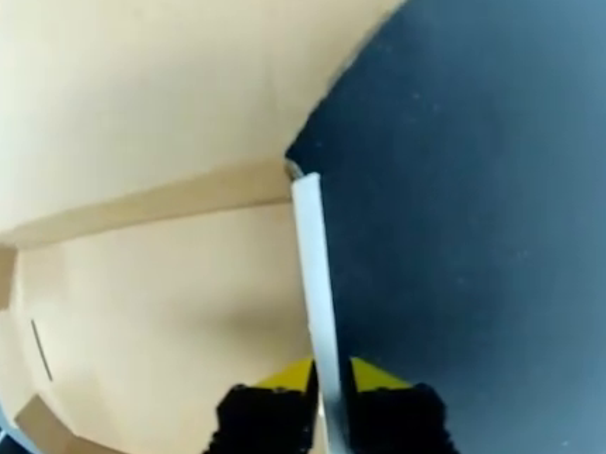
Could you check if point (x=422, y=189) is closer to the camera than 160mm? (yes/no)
yes
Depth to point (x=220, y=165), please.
Depth: 100mm.
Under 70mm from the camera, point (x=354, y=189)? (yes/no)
no
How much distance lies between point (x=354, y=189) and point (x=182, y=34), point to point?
About 101mm apart.
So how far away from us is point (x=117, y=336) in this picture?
Point (x=117, y=336) sits about 111mm away.
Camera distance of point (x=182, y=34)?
Somewhere near 101mm.
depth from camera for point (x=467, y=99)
That's 99mm.
